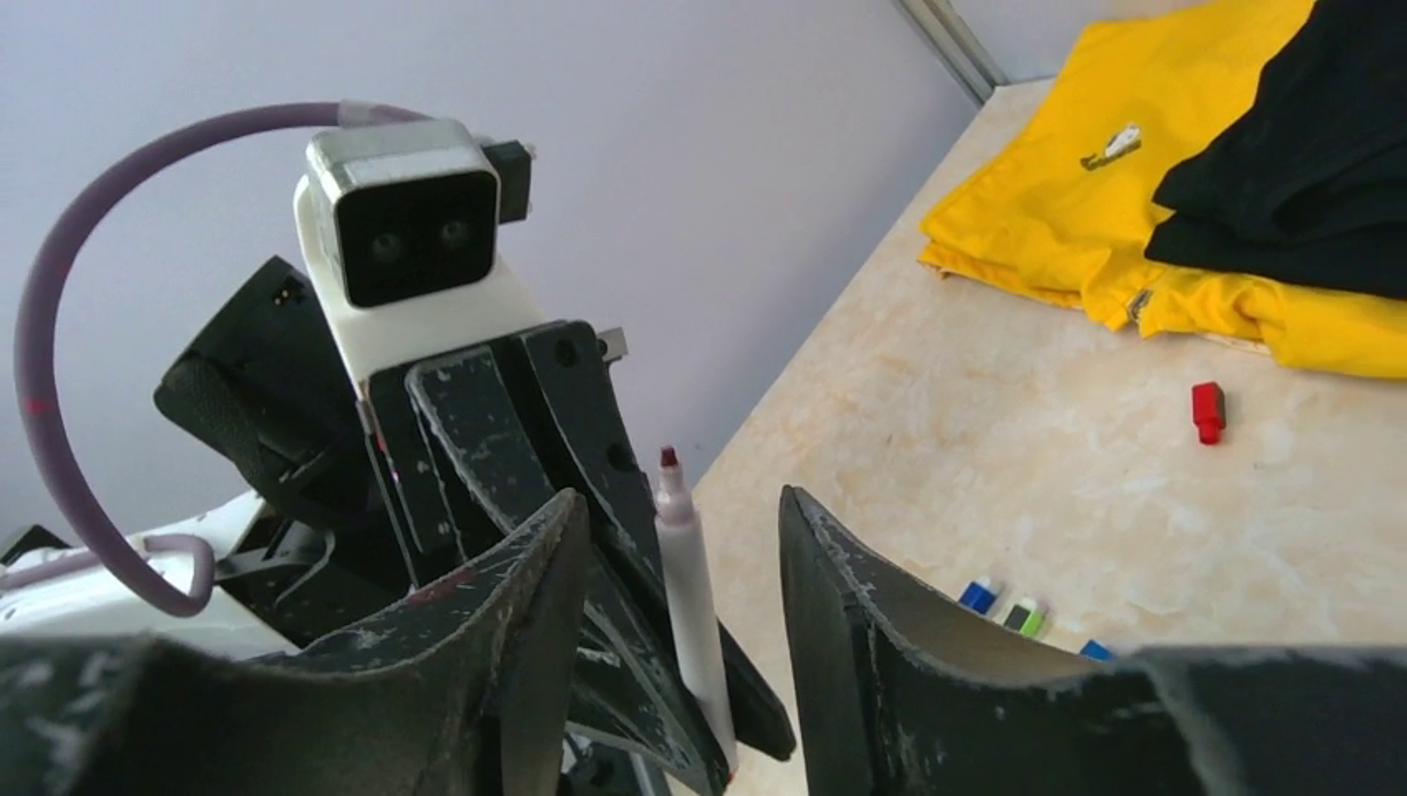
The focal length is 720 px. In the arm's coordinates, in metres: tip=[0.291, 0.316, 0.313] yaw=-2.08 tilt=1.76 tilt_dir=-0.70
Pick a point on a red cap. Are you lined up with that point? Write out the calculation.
Red cap: at (1207, 412)
Spot straight below the gripper: below the image
Offset right in the image ≈ 0.112 m
Offset up in the image ≈ 0.197 m
Image right, in the arm's axes = (cos(yaw), sin(yaw)) = (cos(-2.08), sin(-2.08)) = (-0.487, -0.873)
Image up, in the arm's axes = (-sin(yaw), cos(yaw)) = (0.873, -0.487)
Move = offset right * image right + offset up * image up = 0.112 * (-0.487, -0.873) + 0.197 * (0.873, -0.487) = (0.117, -0.194) m
Target = tip + move = (0.291, 0.316) + (0.117, -0.194) = (0.408, 0.122) m
Distance to move = sqrt(0.117^2 + (-0.194)^2) = 0.227 m
Lined up (within 0.02 m)? 0.227 >= 0.02, so no
